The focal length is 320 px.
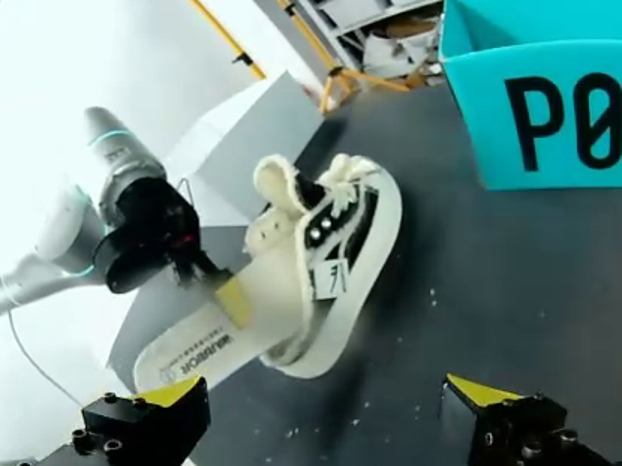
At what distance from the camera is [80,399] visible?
45.37 inches

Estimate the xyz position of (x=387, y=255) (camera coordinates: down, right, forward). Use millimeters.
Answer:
(23, 80, 325)

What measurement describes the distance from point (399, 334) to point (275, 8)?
8.069ft

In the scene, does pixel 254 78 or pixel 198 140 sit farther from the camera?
pixel 254 78

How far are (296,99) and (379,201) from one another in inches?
14.46

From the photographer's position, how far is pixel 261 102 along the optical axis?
53.9 centimetres

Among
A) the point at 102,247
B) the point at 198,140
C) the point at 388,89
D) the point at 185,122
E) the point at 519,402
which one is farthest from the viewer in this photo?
the point at 388,89

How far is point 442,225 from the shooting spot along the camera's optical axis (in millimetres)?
310

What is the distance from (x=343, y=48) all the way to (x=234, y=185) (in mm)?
2270

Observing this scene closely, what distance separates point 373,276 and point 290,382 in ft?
0.46

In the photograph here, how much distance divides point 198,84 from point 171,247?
1.83 m

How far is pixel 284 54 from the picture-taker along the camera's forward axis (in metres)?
2.13

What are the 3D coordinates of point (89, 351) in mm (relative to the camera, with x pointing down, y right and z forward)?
(558, -1149, 1245)

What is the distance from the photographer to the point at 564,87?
0.553 feet

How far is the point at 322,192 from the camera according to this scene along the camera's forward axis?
12.08 inches

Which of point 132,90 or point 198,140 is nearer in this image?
point 198,140

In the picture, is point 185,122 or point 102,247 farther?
point 185,122

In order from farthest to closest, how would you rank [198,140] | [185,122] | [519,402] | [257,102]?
[185,122], [198,140], [257,102], [519,402]

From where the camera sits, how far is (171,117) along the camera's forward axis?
5.392 ft

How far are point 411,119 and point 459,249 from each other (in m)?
0.27

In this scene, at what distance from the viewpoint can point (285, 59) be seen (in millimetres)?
2158

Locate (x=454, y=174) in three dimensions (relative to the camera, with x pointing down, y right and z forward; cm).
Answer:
(-7.2, 16.7, 34.2)

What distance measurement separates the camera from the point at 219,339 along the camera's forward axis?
23.0cm
